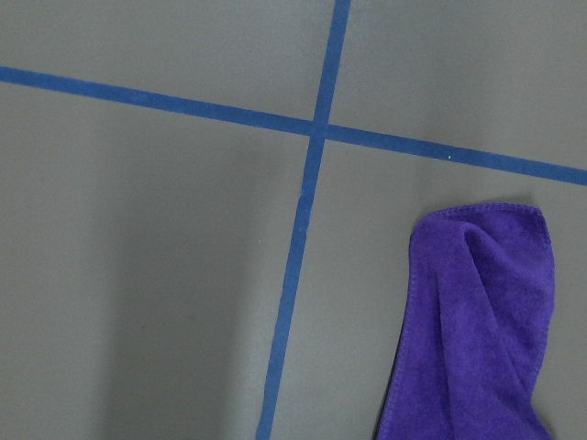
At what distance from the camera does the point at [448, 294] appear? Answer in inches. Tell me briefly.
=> Its depth is about 10.2 in.
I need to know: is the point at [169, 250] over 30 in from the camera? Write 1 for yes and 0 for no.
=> 0
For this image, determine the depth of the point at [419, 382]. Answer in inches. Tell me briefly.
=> I'd estimate 11.2 in.
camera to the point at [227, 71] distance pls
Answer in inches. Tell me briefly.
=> 10.9 in or so.
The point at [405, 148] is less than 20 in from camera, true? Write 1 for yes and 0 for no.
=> 1
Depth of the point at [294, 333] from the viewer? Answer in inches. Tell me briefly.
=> That's 11.3 in.
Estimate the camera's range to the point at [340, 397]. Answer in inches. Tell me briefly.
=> Roughly 11.4 in from the viewpoint.
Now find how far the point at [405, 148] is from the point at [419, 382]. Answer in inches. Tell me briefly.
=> Roughly 6.2 in in a straight line.
